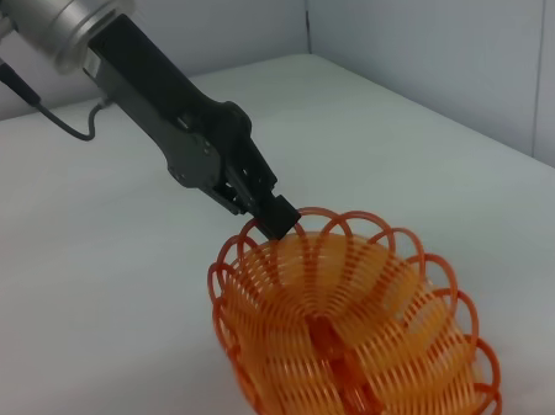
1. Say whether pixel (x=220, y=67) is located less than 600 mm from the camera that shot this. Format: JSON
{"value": false}
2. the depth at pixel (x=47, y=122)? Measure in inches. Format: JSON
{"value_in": 31.7}
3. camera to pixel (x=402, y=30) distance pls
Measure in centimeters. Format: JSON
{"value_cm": 76.4}
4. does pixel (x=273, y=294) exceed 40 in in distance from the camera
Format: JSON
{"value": false}
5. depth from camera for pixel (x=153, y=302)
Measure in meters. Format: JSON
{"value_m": 0.483}
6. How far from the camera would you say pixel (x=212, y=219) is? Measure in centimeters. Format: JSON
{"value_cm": 57.4}
